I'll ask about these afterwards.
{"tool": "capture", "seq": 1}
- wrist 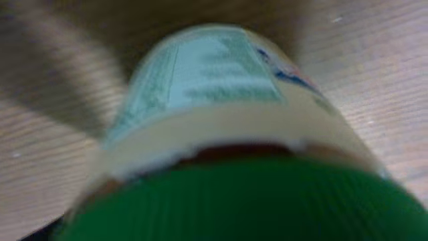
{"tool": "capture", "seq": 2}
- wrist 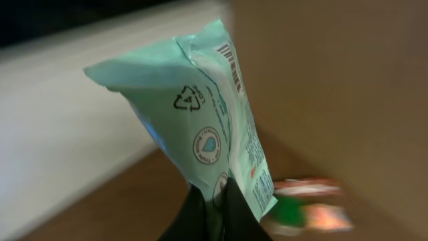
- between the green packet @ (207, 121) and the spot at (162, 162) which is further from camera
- The spot at (162, 162).
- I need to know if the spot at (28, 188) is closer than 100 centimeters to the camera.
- Yes.
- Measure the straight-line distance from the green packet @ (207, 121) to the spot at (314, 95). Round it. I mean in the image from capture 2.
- About 53 centimeters.
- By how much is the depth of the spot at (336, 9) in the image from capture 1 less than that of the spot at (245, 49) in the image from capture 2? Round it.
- 55 centimeters.
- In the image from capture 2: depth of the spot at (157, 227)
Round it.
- About 54 centimeters.
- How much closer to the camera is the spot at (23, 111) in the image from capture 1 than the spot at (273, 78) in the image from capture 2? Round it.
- 51 centimeters.
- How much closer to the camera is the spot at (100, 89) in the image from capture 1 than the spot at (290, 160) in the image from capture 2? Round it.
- 59 centimeters.
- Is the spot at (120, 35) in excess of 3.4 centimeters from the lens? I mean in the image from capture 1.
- Yes.
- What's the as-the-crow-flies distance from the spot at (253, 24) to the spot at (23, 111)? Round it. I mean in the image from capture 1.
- About 10 centimeters.
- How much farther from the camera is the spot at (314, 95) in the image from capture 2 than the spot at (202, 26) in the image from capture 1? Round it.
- 46 centimeters.
